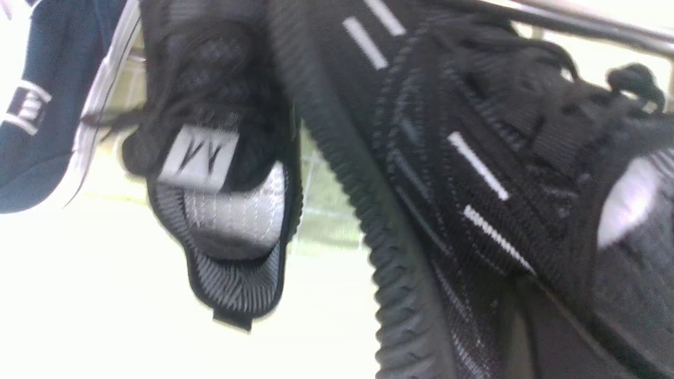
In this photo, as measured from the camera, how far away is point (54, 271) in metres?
0.34

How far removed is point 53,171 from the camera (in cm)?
26.0

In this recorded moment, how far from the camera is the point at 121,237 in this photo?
353mm

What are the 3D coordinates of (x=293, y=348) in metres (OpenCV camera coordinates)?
(-0.040, 0.111, 0.354)

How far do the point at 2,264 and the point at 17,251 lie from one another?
0.01m

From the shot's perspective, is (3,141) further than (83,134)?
No

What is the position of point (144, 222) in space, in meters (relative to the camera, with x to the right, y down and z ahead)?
(-0.151, 0.018, 0.356)

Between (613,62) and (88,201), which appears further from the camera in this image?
(613,62)

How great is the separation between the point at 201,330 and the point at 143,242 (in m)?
0.08

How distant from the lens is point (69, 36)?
0.823 feet

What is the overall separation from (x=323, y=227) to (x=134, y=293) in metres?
0.14

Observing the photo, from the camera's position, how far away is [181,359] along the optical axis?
34.5cm

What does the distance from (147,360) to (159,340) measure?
0.01 m

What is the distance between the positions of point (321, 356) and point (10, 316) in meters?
0.22

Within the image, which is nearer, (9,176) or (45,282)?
(9,176)

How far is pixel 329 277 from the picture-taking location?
0.36 m

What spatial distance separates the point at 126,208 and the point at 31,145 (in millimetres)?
114

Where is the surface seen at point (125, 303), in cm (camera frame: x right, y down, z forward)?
(-16.0, 7.6, 34.6)

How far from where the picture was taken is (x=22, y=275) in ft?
1.10

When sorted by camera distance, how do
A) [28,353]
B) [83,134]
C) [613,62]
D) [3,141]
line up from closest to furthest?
[3,141] < [83,134] < [28,353] < [613,62]

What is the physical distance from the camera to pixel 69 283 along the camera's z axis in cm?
34.2

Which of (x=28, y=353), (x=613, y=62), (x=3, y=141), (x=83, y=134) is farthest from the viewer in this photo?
(x=613, y=62)

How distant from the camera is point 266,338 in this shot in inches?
13.89
